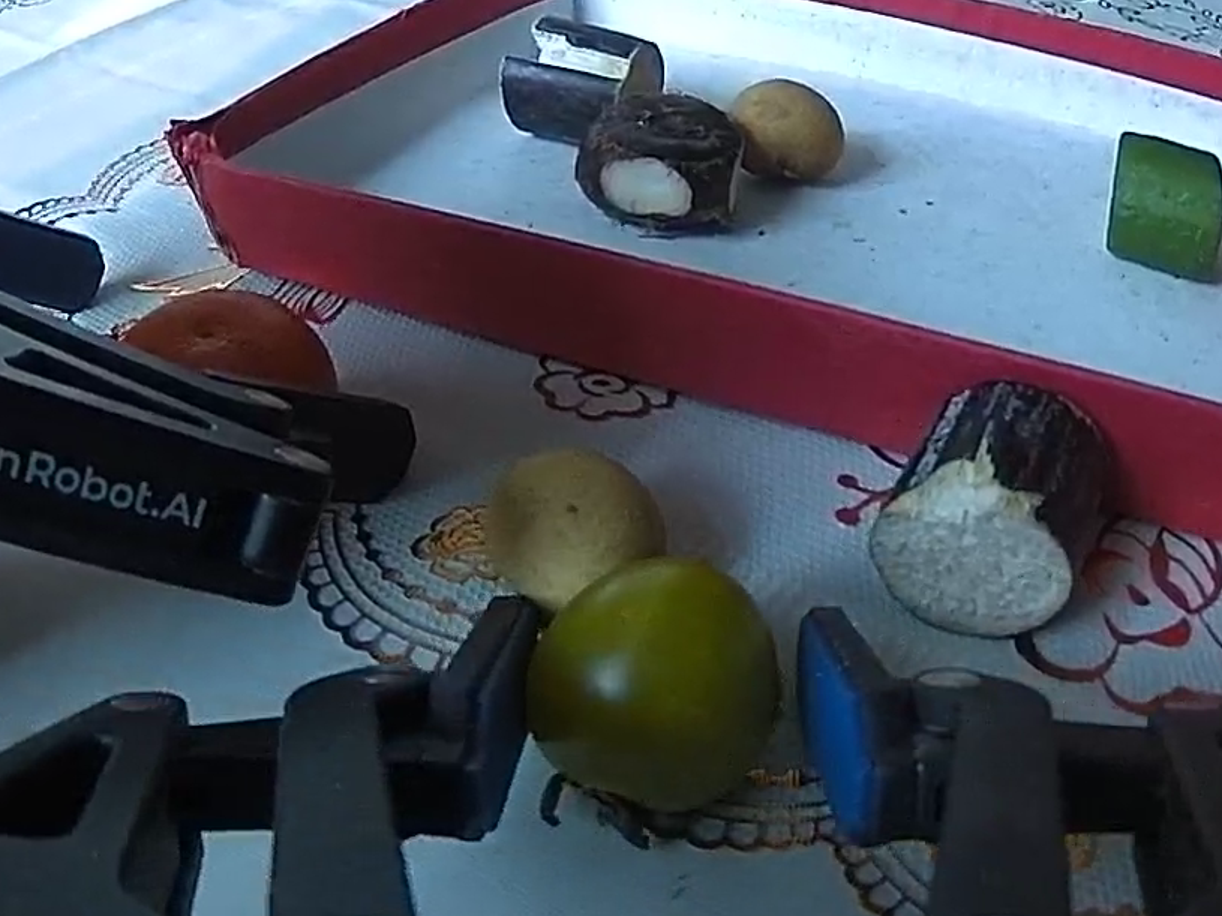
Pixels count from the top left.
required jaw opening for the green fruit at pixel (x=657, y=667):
1.2 inches
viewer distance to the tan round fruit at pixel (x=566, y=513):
6.6 inches
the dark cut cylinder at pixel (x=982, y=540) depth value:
6.5 inches
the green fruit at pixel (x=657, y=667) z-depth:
4.8 inches
